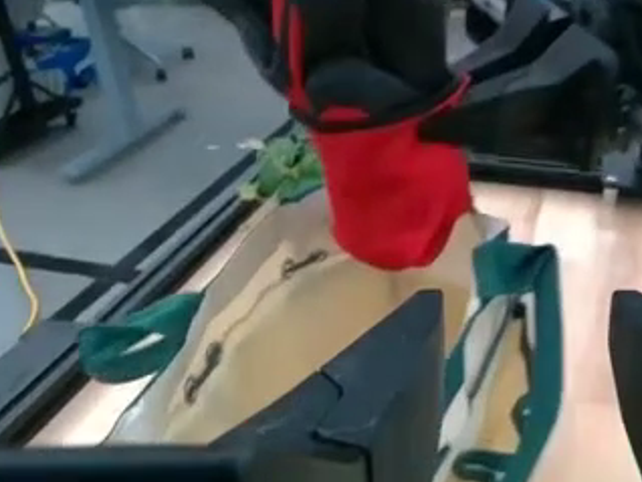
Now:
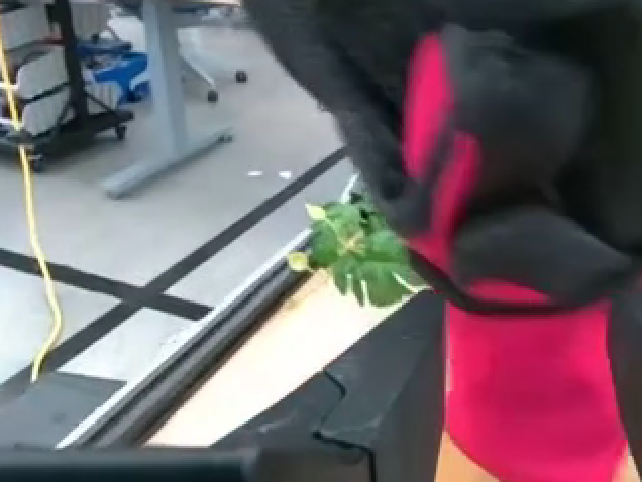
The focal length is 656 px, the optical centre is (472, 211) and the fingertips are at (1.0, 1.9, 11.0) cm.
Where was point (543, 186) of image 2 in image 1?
[360, 47]
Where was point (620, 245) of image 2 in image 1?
[414, 84]
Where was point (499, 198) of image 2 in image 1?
[329, 53]
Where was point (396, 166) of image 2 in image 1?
[269, 45]
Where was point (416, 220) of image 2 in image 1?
[282, 74]
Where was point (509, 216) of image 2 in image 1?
[335, 63]
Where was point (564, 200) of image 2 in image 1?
[371, 54]
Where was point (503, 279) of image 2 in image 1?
[339, 104]
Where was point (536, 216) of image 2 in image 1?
[352, 62]
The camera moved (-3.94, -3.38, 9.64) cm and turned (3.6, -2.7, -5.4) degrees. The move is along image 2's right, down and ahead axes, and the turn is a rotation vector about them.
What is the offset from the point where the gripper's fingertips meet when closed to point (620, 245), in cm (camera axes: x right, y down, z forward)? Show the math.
Match in image 1: (414, 84)
Lens distortion: small
Corrected for the turn = (414, 84) rotated by (-3.6, 2.7, 5.4) degrees = (456, 123)
Shift in x = 456 - 620 = -164 px
Pixels from centre = 456 - 472 = -16 px
Depth = (focal length · move right - pixels from centre · move ahead) / shift = (656 · (-3.94) - (-16) · 9.64) / (-164) = (-2584.64 - (-154.24)) / (-164) = -2430.4 / (-164) = 14.8 cm
Right of the camera = (x - centre x) · depth / focal length = (620 - 472) · 14.8 / 656 = 3.3 cm
Down from the camera = (y - centre y) · depth / focal length = (245 - 211) · 14.8 / 656 = 0.8 cm
Offset = (right, down, depth) - fingertips = (3.3, 0.8, 14.8) - (1.0, 1.9, 11.0) = (2.3, -1.1, 3.8) cm
Between the fingers? no
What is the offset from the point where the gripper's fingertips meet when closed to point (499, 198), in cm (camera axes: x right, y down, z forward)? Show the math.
Match in image 1: (329, 53)
Lens distortion: small
Corrected for the turn = (329, 53) rotated by (-3.6, 2.7, 5.4) degrees = (376, 86)
Shift in x = 376 - 499 = -123 px
Pixels from centre = 376 - 472 = -96 px
Depth = (focal length · move right - pixels from centre · move ahead) / shift = (656 · (-3.94) - (-96) · 9.64) / (-123) = (-2584.64 - (-925.44)) / (-123) = -1659.2 / (-123) = 13.5 cm
Right of the camera = (x - centre x) · depth / focal length = (499 - 472) · 13.5 / 656 = 0.6 cm
Down from the camera = (y - centre y) · depth / focal length = (198 - 211) · 13.5 / 656 = -0.3 cm
Offset = (right, down, depth) - fingertips = (0.6, -0.3, 13.5) - (1.0, 1.9, 11.0) = (-0.4, -2.2, 2.5) cm
Between the fingers? no
